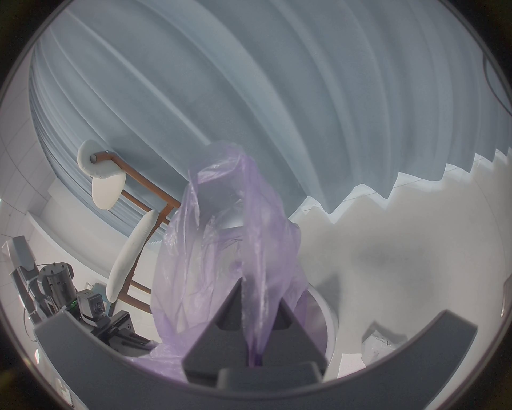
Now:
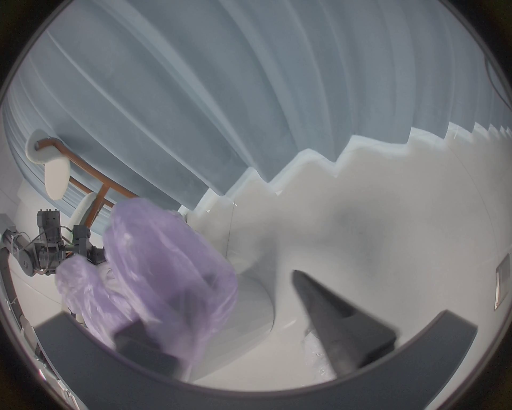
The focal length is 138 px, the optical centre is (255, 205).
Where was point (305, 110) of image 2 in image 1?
[367, 156]
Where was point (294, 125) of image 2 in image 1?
[354, 166]
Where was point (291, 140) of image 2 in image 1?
[349, 176]
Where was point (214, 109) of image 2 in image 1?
[300, 154]
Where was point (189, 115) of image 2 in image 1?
[266, 151]
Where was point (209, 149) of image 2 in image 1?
[279, 182]
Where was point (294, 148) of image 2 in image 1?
[350, 183]
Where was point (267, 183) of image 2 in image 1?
[328, 214]
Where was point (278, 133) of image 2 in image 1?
[342, 172]
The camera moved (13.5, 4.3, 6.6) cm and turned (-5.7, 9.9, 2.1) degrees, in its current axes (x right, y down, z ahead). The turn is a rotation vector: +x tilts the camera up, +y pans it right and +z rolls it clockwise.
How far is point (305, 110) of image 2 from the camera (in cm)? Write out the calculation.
Same point in image 1: (367, 156)
Lens distortion: too large to triangulate
Depth by eye ~ 27.1 cm
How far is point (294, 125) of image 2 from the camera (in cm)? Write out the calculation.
Same point in image 1: (354, 166)
Lens distortion: too large to triangulate
Depth by eye ~ 33.4 cm
